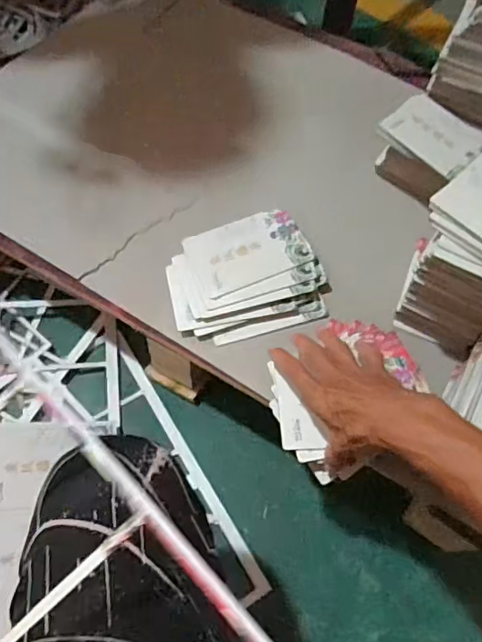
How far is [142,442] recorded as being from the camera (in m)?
0.360

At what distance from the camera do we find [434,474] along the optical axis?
34.9 cm

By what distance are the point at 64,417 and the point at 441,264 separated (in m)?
0.488

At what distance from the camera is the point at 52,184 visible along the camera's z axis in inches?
27.28

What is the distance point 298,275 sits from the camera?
592mm

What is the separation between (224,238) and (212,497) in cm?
31.7

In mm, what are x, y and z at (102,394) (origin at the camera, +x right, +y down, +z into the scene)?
(-185, 98, 688)

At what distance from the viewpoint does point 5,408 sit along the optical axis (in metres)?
0.666

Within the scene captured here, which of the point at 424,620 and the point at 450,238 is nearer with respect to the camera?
the point at 450,238

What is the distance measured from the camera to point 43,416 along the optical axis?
677 millimetres

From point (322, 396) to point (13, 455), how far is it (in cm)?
37.7

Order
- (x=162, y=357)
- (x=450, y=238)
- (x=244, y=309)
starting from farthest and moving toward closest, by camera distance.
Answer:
(x=162, y=357)
(x=244, y=309)
(x=450, y=238)

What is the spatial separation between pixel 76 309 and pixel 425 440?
0.544 meters

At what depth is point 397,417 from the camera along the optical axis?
0.383 m

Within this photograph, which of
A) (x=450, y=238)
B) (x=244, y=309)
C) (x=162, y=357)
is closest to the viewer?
(x=450, y=238)

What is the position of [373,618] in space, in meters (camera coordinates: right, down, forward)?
(0.155, 0.348, 0.600)

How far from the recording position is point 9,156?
69.4cm

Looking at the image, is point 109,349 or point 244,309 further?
point 109,349

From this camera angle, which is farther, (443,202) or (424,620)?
(424,620)

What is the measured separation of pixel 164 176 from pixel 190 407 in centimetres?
32.4

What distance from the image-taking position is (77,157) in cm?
69.2

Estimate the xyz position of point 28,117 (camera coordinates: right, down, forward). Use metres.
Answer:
(-0.296, -0.285, 0.717)

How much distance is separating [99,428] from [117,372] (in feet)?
0.290
